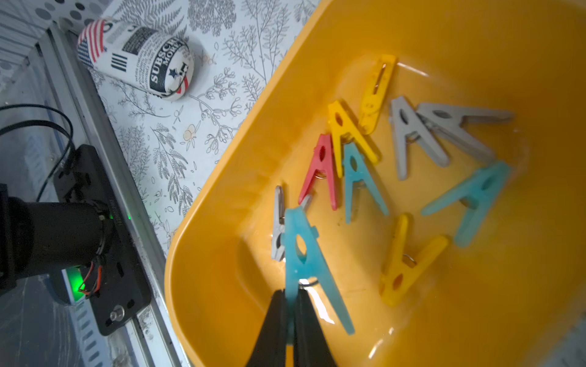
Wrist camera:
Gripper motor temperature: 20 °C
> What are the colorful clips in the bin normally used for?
They are normally used to hang laundry on a line to dry.
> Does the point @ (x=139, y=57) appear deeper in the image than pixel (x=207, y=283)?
Yes
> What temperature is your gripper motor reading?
The gripper motor is reading 20 °C.
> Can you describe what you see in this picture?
A dark gripper holds a blue clothespin over a yellow-orange bin containing yellow, red, gray and blue clothespins, with a printed cylindrical object lying outside it on a botanical-patterned surface.
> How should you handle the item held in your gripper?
Grip it firmly but gently so it doesn't slip or spring out of your fingers.
